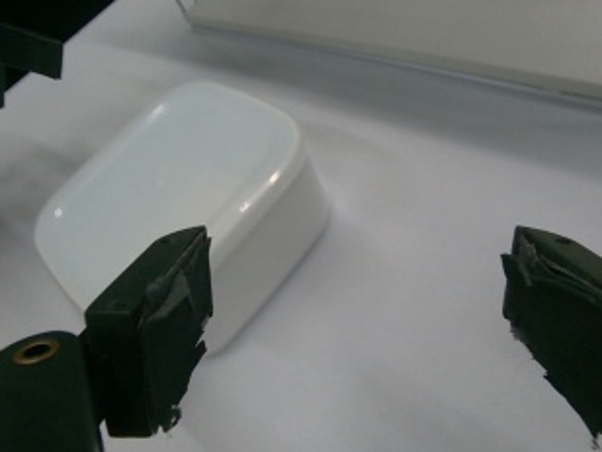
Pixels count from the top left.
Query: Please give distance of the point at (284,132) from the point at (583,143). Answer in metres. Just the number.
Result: 0.15
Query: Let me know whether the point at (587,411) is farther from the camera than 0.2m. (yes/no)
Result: no
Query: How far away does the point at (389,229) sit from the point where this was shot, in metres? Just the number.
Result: 0.22
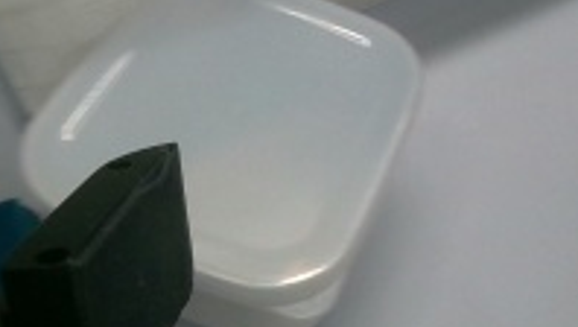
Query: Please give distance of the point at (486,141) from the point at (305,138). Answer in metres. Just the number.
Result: 0.12
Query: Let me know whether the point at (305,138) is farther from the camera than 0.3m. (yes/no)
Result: no
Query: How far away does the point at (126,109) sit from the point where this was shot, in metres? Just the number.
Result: 0.22
